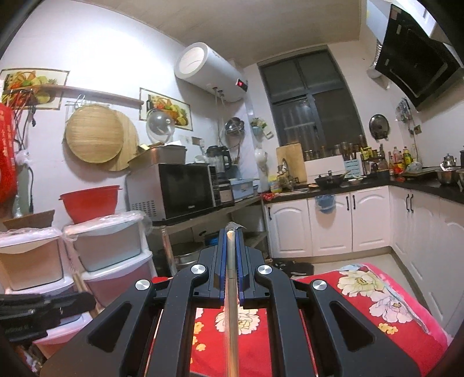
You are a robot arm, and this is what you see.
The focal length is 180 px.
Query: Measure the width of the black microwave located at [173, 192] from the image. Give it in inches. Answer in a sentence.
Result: For the black microwave located at [173, 192], the width is 11.0 inches.
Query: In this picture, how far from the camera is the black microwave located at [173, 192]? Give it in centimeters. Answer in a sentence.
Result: The estimated depth of the black microwave located at [173, 192] from the camera is 80.5 centimeters.
